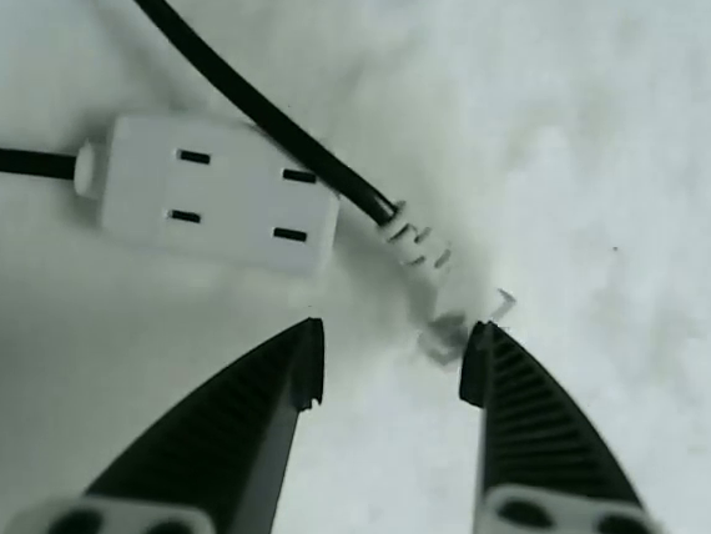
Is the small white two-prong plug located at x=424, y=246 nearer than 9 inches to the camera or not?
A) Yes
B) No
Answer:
A) Yes
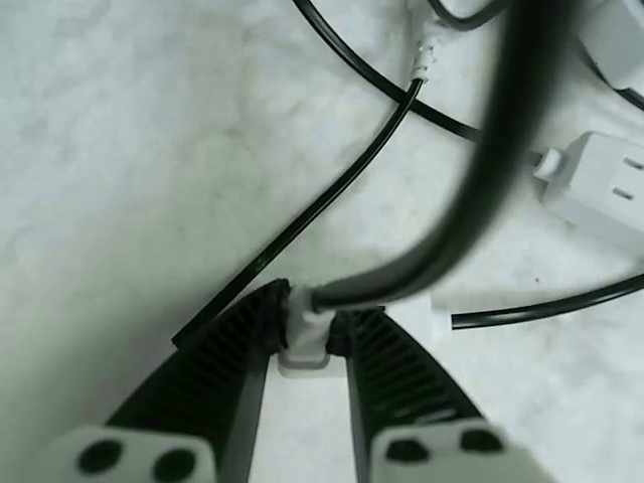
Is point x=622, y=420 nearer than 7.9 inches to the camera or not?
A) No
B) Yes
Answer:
B) Yes
